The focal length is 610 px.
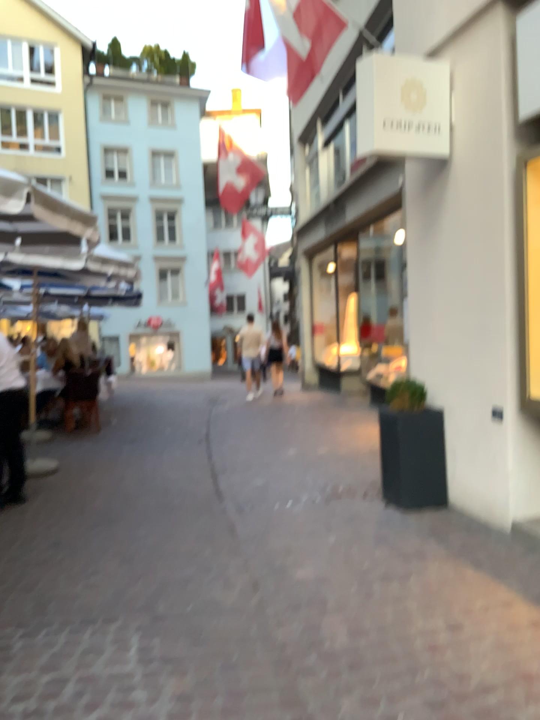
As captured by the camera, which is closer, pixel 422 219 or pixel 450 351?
pixel 450 351

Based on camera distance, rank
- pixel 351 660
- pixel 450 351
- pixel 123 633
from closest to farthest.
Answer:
pixel 351 660 < pixel 123 633 < pixel 450 351

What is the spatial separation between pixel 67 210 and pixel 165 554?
6.63ft

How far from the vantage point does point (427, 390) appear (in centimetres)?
466

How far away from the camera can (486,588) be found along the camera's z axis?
2953 millimetres

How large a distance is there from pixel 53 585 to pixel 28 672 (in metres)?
0.84

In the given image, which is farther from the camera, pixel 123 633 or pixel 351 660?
pixel 123 633

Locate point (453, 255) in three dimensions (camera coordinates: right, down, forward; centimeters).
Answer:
(125, -65, 411)

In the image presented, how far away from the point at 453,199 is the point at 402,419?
1542mm

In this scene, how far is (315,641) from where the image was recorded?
2.59 meters

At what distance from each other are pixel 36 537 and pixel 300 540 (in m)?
1.70

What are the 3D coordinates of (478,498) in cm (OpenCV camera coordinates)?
(136, 95, 394)

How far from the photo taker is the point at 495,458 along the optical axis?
12.2 ft

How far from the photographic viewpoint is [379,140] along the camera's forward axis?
384 centimetres

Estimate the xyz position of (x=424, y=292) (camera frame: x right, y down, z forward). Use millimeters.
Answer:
(1167, -446, 4539)

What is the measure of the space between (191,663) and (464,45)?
3870mm

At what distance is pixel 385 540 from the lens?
3.68 meters

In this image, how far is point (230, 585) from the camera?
3160 mm

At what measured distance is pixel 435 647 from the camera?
2467 millimetres

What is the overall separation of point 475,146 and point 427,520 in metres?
2.40

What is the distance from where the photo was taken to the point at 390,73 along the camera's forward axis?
3803mm

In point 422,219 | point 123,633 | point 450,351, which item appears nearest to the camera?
point 123,633
